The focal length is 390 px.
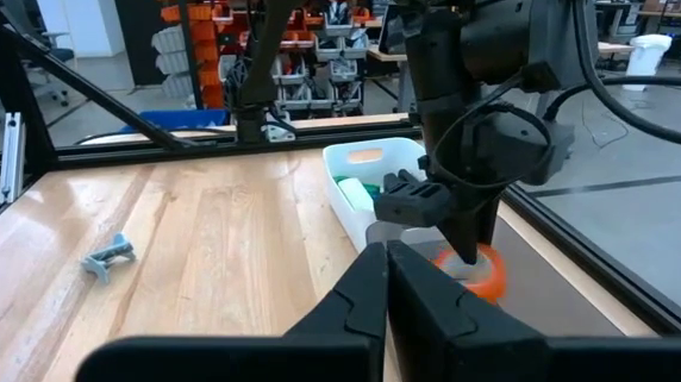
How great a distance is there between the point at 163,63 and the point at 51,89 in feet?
7.368

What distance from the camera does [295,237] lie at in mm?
496

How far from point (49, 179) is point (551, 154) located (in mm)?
759

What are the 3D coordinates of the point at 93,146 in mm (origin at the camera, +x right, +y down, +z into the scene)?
(-474, -85, 732)

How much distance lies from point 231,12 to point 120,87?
1940mm

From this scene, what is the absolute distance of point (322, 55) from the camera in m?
2.356

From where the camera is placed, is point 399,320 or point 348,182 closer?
point 399,320

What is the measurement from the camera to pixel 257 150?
0.742 meters

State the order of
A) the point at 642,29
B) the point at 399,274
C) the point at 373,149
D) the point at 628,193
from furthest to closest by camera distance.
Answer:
the point at 642,29 > the point at 628,193 > the point at 373,149 > the point at 399,274

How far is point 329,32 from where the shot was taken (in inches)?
90.21

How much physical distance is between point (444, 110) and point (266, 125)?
0.530 meters

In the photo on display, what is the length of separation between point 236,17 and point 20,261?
7.893 feet

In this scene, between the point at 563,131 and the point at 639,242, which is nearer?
the point at 563,131

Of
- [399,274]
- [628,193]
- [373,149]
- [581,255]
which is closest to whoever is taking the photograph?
[399,274]

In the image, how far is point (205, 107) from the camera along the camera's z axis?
9.163 ft

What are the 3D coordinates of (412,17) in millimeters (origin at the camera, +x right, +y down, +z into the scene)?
(54, -131, 287)

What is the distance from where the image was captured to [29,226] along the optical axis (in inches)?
20.53

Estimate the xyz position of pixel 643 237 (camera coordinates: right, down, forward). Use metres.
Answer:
(1.612, 0.247, 1.997)

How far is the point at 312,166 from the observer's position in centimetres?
69.2

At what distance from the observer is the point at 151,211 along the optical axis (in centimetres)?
55.6

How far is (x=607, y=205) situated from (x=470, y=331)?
9.056 ft

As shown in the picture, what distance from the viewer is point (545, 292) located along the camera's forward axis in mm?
332
